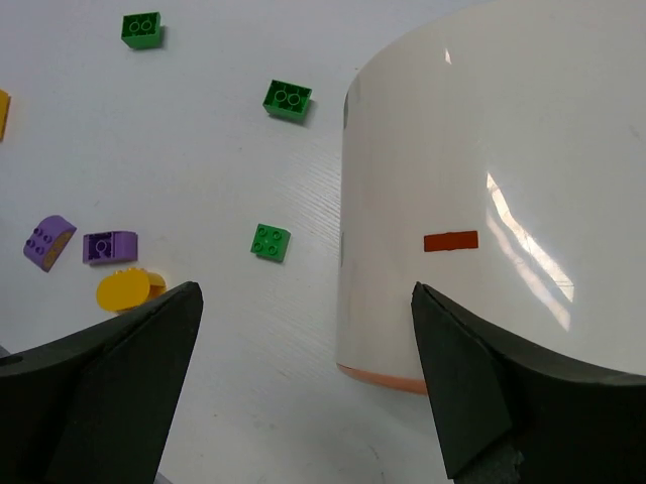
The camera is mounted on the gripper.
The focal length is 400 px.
(1) Estimate the real-world distance between the green brick @ <273, 239> and the purple lego @ <52, 234>. [cm]
Solution: 26.7
(2) Quick question, how long is the purple lego @ <52, 234> (cm)?
Solution: 6.0
(3) Is the purple lego @ <52, 234>'s width bigger than 2 centimetres? (Y/N)
Solution: Y
(4) How wide do my fingers need to spread to hold the green brick @ <273, 239> (cm)?
Solution: 3.5
